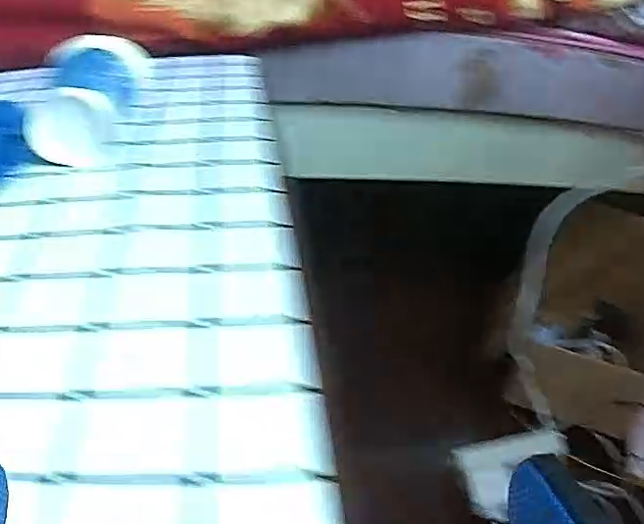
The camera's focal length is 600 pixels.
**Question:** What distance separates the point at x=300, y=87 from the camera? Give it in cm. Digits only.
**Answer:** 67.4

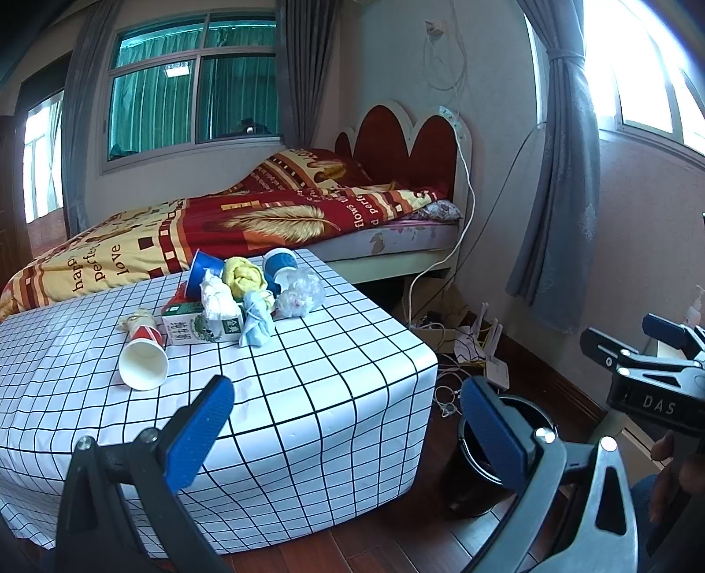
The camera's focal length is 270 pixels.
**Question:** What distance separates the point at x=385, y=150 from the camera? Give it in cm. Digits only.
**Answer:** 142.0

